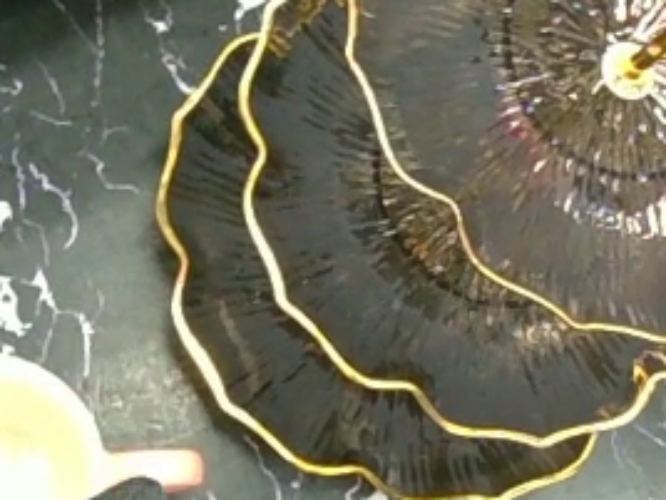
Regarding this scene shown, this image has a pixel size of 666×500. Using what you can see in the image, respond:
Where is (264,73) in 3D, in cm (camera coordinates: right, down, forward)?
(-2.1, -5.9, 38.1)

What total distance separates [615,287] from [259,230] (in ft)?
0.452

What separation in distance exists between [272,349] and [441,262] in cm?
12.0

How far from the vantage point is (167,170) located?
473 mm

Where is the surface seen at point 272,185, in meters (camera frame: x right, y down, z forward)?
(-0.019, -0.021, 0.372)

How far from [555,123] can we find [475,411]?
0.401 ft

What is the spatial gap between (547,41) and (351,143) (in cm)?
10.6

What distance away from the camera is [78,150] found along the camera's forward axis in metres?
0.513

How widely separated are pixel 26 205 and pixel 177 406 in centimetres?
11.0

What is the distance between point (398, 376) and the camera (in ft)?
1.197

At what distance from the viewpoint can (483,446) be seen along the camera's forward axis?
47.2 cm

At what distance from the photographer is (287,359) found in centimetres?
46.6

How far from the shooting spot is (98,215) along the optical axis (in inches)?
19.95

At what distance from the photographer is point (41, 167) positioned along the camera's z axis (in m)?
0.507

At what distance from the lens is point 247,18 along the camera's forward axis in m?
0.544

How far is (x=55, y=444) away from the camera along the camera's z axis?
0.385 metres

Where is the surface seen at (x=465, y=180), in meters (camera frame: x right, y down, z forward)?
(0.034, -0.017, 0.269)
